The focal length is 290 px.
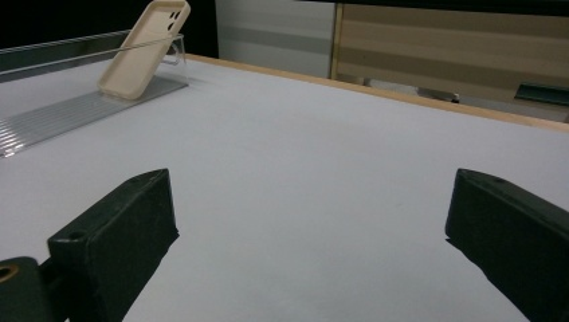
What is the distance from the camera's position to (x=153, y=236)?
0.263ft

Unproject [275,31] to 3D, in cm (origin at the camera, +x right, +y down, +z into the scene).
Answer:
(-4.4, -69.5, 156.5)

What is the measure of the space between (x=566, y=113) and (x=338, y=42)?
0.977 metres

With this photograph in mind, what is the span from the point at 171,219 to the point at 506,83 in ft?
4.865

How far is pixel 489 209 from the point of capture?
0.255 ft

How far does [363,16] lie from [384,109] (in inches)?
45.07

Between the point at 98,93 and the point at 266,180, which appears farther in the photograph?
the point at 98,93

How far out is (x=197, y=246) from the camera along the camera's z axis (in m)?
0.193

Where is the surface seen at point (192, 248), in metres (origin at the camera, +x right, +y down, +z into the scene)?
(-0.060, 0.058, 0.191)

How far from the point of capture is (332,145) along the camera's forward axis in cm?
30.3

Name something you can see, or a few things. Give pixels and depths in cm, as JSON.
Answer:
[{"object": "phone case", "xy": [145, 50], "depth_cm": 38.6}]

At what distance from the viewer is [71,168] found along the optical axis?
263 millimetres

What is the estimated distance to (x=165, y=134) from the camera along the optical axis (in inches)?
12.53

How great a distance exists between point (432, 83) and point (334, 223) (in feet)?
4.424

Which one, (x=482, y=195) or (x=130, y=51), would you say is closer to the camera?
(x=482, y=195)

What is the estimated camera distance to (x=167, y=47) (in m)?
0.398

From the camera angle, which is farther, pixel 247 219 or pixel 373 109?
pixel 373 109

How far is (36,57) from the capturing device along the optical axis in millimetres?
345
